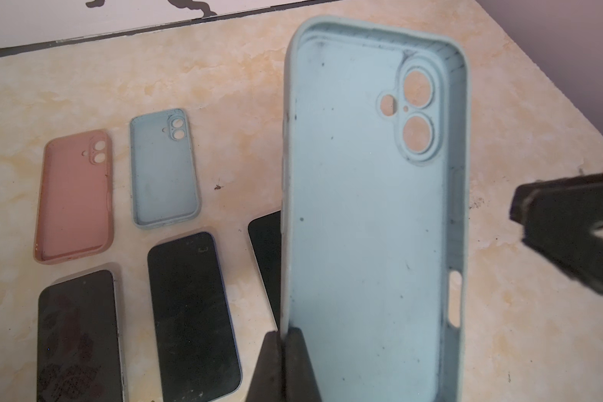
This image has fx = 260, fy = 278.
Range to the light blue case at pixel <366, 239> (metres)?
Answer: roughly 0.103 m
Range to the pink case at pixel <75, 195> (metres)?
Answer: roughly 0.299 m
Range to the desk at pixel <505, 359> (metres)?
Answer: roughly 0.261 m
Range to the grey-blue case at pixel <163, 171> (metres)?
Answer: roughly 0.320 m
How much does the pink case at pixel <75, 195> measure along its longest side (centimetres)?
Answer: roughly 15.3 cm
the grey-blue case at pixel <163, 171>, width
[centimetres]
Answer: roughly 7.6 cm
